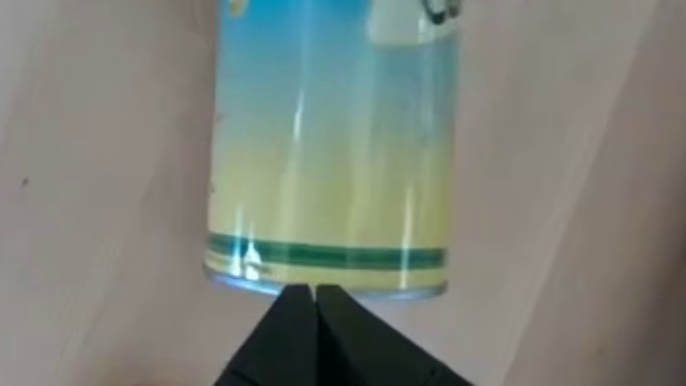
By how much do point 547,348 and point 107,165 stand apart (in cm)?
16.5

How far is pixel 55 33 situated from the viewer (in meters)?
0.19

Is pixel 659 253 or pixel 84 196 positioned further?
pixel 659 253

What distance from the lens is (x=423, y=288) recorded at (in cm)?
16.1

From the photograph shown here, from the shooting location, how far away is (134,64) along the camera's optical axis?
0.639 ft

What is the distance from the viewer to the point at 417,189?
0.16 metres

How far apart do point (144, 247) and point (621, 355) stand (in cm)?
17.5

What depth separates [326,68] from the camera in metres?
0.15

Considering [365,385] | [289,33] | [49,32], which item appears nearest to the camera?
[365,385]

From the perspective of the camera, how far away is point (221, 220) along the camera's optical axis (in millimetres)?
165

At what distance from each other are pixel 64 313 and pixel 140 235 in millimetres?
34

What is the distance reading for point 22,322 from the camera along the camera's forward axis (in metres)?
0.18

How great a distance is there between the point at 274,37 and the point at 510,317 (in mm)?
134

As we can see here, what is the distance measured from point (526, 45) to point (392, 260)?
114 mm

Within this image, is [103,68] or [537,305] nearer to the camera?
[103,68]

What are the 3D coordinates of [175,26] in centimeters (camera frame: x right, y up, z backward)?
(-5.4, 5.4, -19.9)

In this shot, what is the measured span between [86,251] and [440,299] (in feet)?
0.40

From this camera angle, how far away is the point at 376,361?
0.08 metres

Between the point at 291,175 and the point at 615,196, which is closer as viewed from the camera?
the point at 291,175

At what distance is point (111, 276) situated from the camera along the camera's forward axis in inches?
7.56

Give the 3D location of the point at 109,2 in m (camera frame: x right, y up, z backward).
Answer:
(-0.074, 0.061, -0.193)

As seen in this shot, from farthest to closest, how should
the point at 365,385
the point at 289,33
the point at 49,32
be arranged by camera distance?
1. the point at 49,32
2. the point at 289,33
3. the point at 365,385

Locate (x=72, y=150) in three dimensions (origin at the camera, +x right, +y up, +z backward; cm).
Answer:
(-8.5, 1.4, -18.9)
